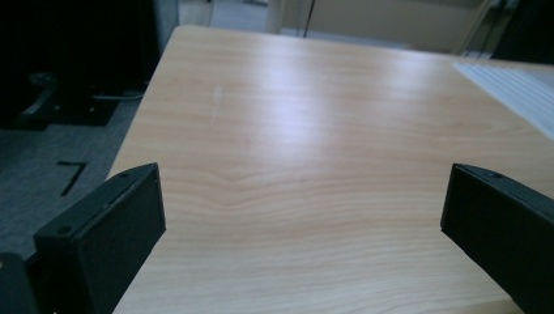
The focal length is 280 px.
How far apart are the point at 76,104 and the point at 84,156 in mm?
332

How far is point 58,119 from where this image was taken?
1.165 meters

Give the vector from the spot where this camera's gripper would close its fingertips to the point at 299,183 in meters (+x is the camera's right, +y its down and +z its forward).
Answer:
(0.009, 0.014, 0.119)

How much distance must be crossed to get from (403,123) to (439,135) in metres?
0.043

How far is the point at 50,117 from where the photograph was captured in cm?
116.2

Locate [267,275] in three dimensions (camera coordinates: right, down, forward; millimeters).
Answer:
(-6, 72, 172)

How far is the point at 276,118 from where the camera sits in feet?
0.981

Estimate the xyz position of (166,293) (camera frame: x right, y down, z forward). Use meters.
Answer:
(-0.061, 0.075, 0.156)

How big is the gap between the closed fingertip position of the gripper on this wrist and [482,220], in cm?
6.1

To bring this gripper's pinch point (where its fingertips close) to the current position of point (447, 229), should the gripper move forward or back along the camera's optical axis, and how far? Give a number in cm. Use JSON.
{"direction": "back", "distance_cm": 3.1}

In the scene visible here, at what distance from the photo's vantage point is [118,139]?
1.154 m

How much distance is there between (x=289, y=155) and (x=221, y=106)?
96mm

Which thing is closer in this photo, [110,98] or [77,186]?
[77,186]

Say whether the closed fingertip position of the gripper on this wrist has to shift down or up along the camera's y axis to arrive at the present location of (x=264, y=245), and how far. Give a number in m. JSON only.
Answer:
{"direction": "down", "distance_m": 0.050}

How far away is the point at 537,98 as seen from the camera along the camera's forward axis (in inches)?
17.97

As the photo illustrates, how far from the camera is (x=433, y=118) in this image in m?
0.354

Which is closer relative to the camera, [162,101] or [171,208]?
[171,208]

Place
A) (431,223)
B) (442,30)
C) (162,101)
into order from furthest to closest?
(442,30)
(162,101)
(431,223)

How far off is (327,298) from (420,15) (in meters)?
1.815

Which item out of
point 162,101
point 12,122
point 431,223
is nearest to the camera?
point 431,223

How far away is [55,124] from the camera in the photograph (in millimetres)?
1162

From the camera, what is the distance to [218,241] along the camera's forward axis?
18.4cm

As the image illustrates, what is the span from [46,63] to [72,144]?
0.372 metres

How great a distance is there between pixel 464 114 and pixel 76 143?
4.162 ft

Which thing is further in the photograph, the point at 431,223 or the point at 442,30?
the point at 442,30

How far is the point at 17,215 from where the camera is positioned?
0.849 m

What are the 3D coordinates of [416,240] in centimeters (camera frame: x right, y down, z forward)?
(10.2, 6.1, 20.8)
